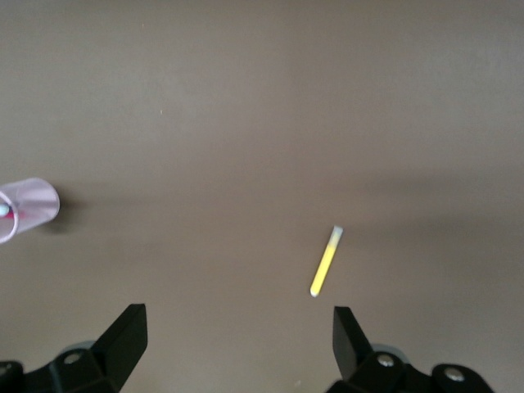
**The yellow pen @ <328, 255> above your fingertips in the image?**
Yes.

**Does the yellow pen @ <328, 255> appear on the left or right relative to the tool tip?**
Hmm, right.

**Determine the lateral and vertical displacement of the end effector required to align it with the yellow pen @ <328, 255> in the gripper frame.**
Move 12.7 cm to the right and 8.6 cm down.

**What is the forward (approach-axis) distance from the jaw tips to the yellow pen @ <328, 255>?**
38.0 cm along the approach axis.

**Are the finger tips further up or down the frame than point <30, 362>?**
In the frame, the finger tips appear further up.

